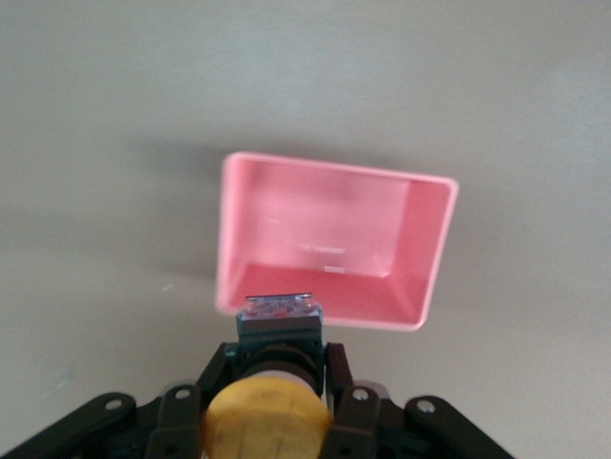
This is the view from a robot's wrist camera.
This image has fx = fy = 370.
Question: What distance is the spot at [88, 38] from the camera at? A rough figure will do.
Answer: approx. 257 mm

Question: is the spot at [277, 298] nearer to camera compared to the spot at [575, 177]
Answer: yes

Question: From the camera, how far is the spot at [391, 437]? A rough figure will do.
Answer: approx. 105 mm

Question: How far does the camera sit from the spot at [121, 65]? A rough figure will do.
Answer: approx. 263 mm

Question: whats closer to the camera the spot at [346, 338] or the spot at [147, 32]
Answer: the spot at [147, 32]

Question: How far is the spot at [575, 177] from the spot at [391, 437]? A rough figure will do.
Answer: approx. 296 mm

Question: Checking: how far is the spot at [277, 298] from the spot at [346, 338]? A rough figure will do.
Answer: approx. 187 mm

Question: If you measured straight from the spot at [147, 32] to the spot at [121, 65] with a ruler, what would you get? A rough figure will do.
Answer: approx. 30 mm

